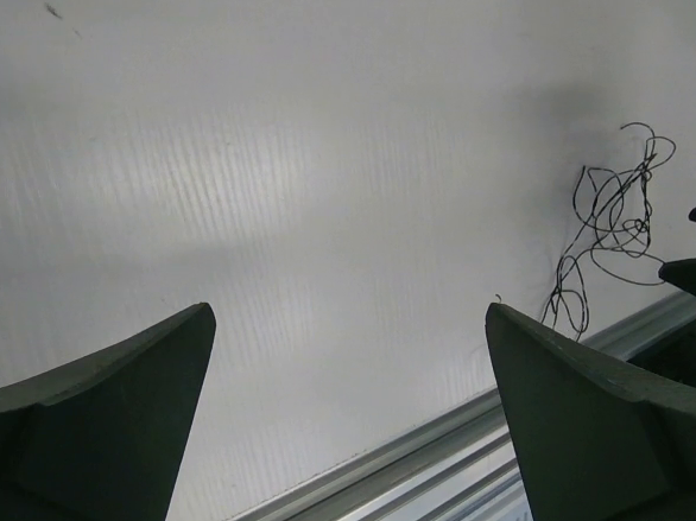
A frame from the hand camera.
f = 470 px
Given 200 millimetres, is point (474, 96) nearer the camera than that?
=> no
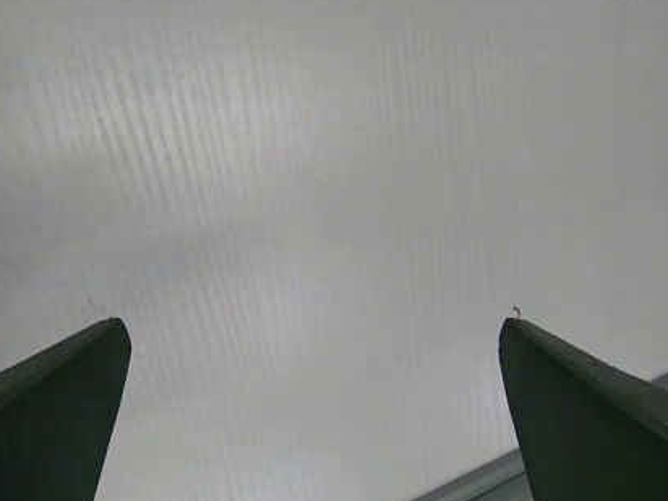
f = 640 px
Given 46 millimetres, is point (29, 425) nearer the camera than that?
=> no
